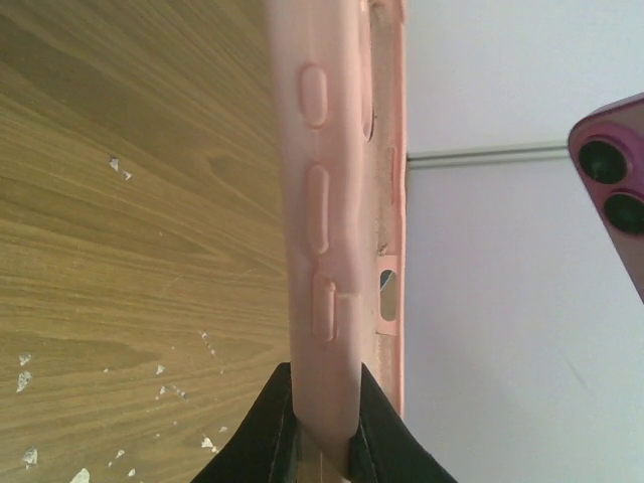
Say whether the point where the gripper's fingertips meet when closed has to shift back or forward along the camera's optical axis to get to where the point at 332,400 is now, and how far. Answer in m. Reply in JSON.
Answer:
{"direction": "back", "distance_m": 0.036}

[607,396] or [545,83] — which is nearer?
[545,83]

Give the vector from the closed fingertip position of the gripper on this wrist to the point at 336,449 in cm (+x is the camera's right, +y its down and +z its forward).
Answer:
(0.2, -0.2, -3.3)

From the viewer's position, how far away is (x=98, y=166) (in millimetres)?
223

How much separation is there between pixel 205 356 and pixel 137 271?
3.66 inches

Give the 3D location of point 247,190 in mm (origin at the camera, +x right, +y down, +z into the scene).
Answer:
(-64, -48, 346)

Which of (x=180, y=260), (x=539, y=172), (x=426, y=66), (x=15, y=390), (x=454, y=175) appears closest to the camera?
(x=15, y=390)

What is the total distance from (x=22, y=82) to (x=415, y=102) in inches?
22.92

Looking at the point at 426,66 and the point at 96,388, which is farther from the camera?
the point at 426,66

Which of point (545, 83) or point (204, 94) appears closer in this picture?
point (204, 94)

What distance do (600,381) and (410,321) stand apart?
337 millimetres

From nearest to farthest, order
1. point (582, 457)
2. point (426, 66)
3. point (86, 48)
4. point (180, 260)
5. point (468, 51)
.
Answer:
point (86, 48)
point (180, 260)
point (468, 51)
point (426, 66)
point (582, 457)

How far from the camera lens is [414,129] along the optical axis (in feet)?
2.485

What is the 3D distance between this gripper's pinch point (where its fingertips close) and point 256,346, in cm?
27.8

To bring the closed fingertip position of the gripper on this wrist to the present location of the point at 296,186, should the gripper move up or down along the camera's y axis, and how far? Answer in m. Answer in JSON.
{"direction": "up", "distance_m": 0.042}

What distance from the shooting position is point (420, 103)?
0.662 m

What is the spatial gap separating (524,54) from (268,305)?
46.4 cm

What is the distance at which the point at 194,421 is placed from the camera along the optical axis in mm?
293

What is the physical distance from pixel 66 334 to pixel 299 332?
0.203 metres

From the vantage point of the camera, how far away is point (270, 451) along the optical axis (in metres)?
0.057

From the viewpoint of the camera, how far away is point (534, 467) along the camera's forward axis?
681 millimetres

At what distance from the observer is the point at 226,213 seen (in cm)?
32.2

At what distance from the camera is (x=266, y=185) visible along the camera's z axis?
0.371 m

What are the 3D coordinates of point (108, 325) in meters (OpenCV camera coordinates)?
(-0.124, 0.047, 0.230)

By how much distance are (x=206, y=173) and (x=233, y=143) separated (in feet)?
0.142

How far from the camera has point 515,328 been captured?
73.4 centimetres

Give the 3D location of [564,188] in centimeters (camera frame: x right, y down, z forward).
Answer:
(46.3, -10.8, 74.4)
